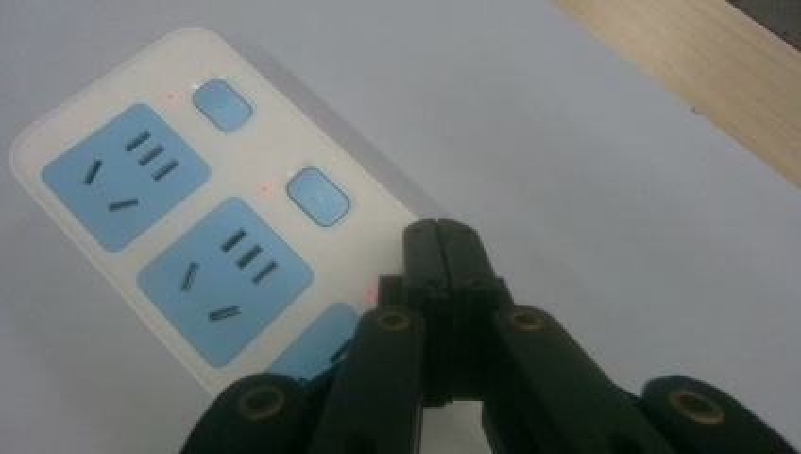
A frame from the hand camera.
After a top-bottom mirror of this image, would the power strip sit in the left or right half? left
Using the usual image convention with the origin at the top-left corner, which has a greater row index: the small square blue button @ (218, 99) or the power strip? the power strip
